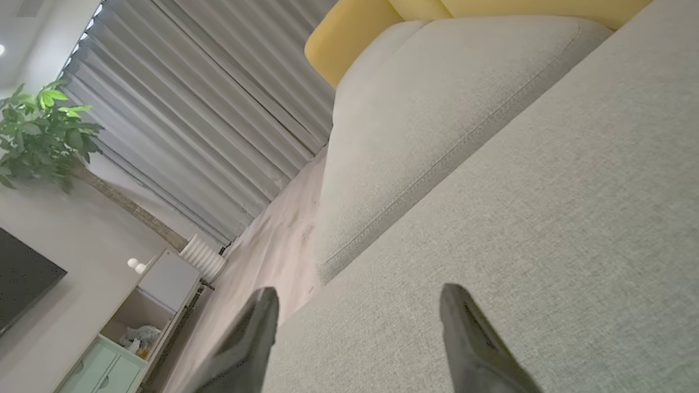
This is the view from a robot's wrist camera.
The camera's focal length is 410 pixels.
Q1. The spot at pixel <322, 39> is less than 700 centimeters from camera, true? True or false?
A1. true

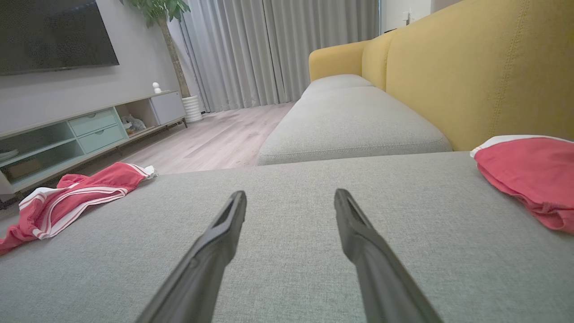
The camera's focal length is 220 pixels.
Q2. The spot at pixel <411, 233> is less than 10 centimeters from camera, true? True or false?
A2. false

